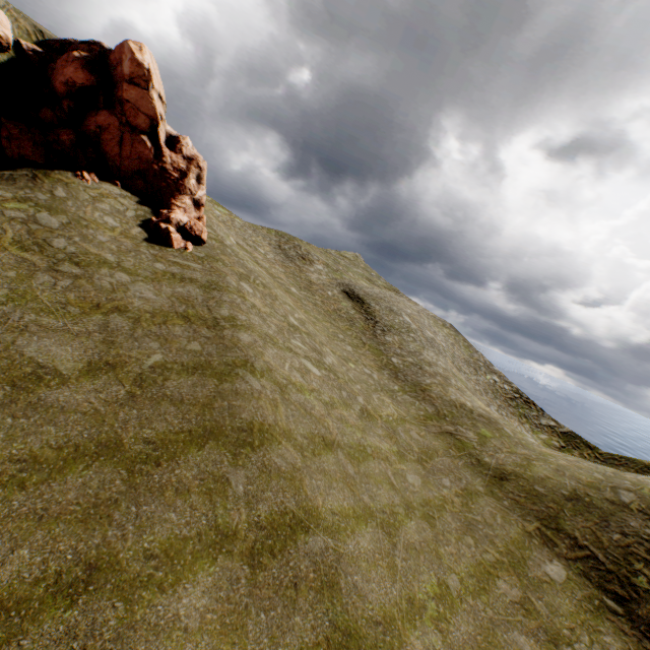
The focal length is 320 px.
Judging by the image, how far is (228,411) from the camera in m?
12.2

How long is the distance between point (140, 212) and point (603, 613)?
3067cm

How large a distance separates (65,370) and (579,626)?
71.0 ft

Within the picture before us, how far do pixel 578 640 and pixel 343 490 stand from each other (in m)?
10.6

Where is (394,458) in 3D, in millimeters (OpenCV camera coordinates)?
(3783, 7262, 17672)

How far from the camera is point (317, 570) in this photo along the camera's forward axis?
9.80 m

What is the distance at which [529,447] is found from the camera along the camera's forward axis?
2431 centimetres

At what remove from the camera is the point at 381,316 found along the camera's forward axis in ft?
125

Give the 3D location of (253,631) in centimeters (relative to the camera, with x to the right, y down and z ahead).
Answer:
(-178, 760, 806)

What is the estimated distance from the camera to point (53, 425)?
939 centimetres

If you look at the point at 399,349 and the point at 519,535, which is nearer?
the point at 519,535

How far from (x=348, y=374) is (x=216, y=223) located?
54.4ft

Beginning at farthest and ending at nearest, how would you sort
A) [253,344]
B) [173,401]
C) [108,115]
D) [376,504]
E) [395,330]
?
[395,330] → [108,115] → [253,344] → [376,504] → [173,401]

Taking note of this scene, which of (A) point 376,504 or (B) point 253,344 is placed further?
(B) point 253,344

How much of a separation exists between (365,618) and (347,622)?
2.10 feet

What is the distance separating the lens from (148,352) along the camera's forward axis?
12.8m

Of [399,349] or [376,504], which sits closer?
[376,504]

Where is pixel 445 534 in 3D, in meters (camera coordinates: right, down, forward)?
(5.40, 9.41, 14.59)

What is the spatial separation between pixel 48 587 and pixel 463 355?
4731 centimetres

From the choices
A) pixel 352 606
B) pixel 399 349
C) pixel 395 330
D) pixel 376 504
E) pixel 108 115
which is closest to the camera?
pixel 352 606

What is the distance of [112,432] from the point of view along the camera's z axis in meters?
9.94

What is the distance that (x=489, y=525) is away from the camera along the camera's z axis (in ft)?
53.2

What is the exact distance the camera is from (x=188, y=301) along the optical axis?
16172mm
